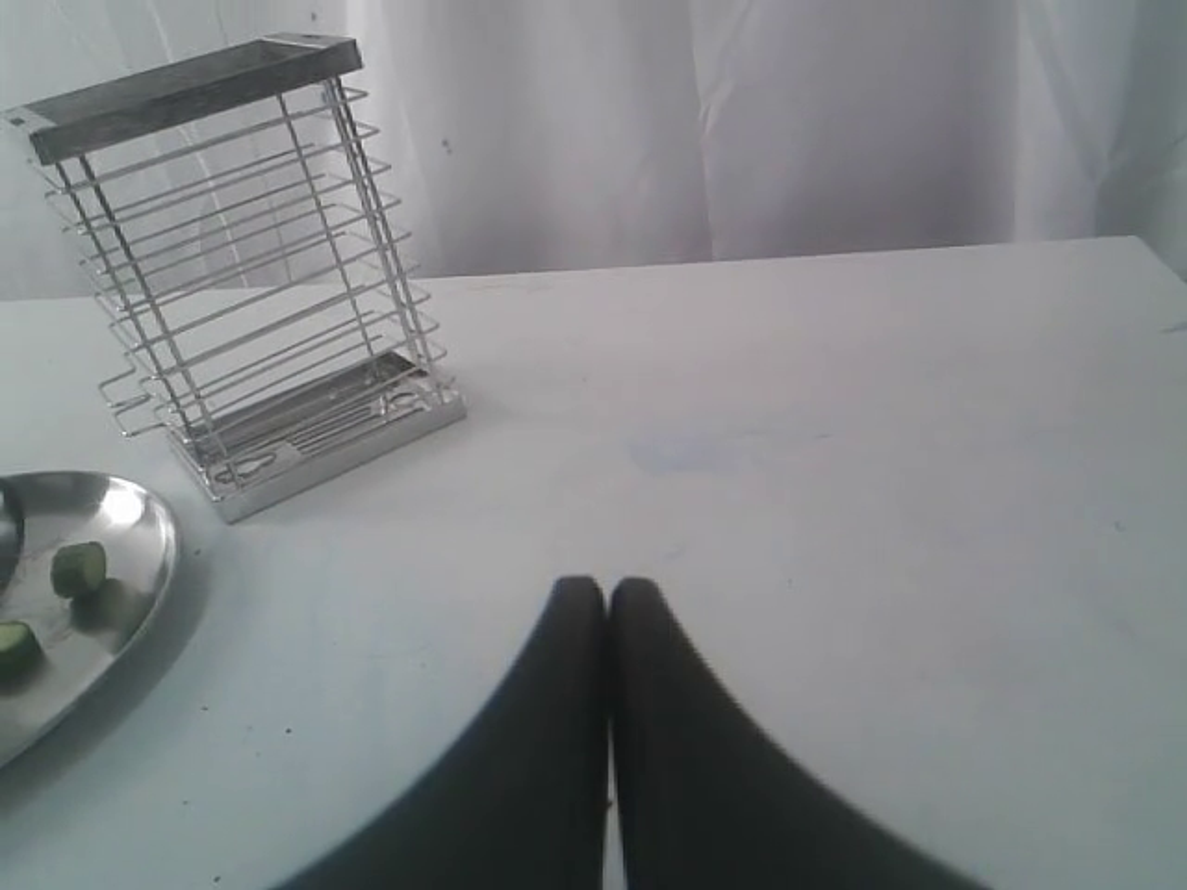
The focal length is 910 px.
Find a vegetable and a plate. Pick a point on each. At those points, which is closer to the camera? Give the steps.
Vegetable: pixel (80, 564), depth ≈ 42.4 cm
Plate: pixel (71, 508), depth ≈ 50.2 cm
Comparison: 42.4 < 50.2
Closer: vegetable
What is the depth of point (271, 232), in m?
0.829
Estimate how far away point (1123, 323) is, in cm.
53.6
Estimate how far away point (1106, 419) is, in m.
0.451
